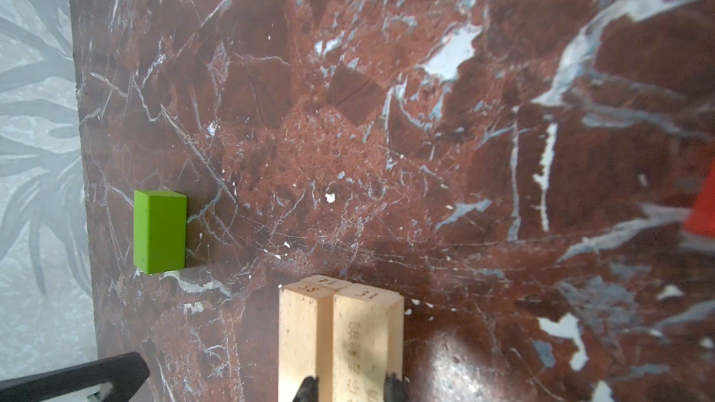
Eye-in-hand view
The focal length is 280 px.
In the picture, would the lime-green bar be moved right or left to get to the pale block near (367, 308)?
right
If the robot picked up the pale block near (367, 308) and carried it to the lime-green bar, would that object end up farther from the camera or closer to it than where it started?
farther
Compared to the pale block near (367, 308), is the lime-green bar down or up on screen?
up
